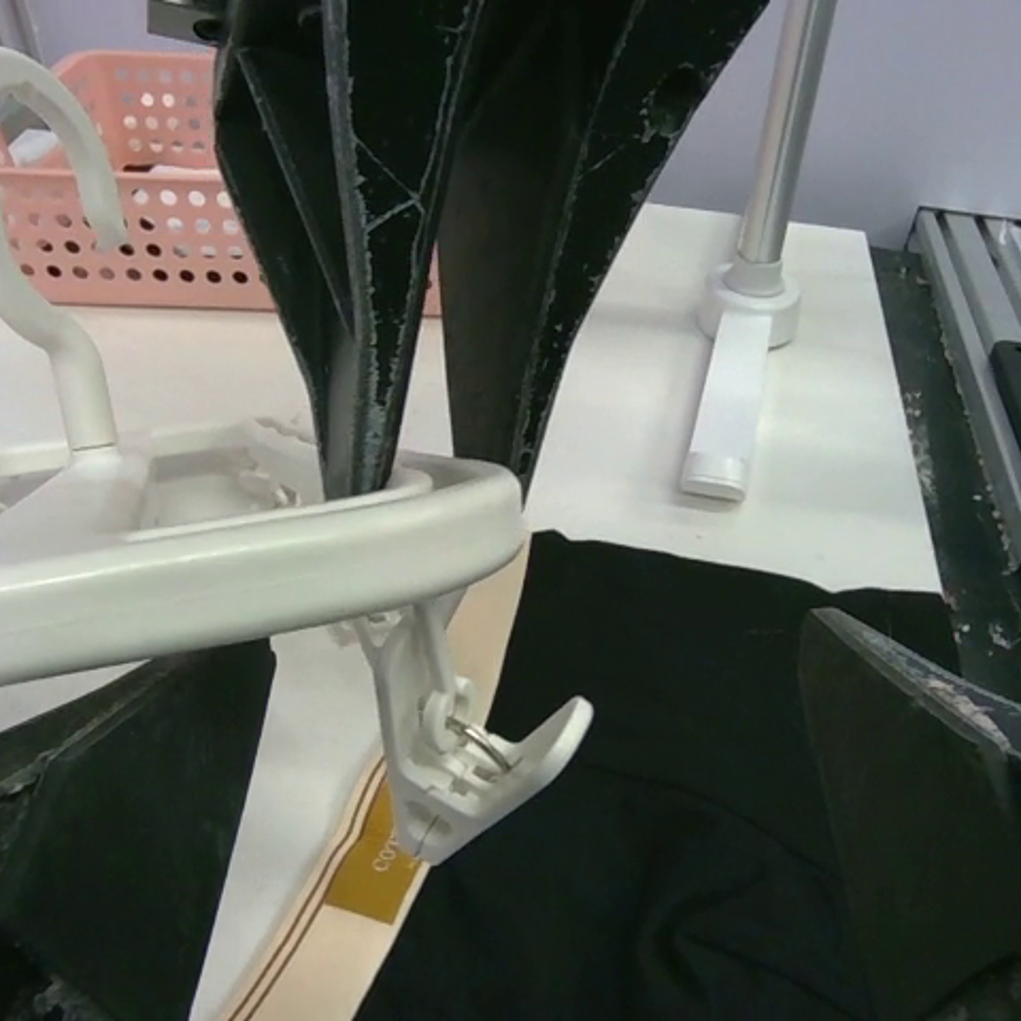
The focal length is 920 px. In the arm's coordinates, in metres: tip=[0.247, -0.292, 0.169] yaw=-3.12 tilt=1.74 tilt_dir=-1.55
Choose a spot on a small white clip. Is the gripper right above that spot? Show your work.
Small white clip: at (466, 775)
Spot straight below the gripper: (534, 627)
Error right in the image ≈ -0.010 m
Error up in the image ≈ -0.020 m
Image right, in the arm's axes = (cos(yaw), sin(yaw)) = (cos(-3.12), sin(-3.12)) = (-1.000, -0.022)
Image up, in the arm's axes = (-sin(yaw), cos(yaw)) = (0.022, -1.000)
Move = error right × image right + error up × image up = -0.010 × (-1.000, -0.022) + (-0.020) × (0.022, -1.000) = (0.010, 0.020) m
New position = tip + move = (0.247, -0.292) + (0.010, 0.020) = (0.257, -0.272) m
Length of the move = √(0.010² + 0.020²) = 0.022 m
Lined up (within 0.02 m)? 0.022 ≥ 0.02, so no
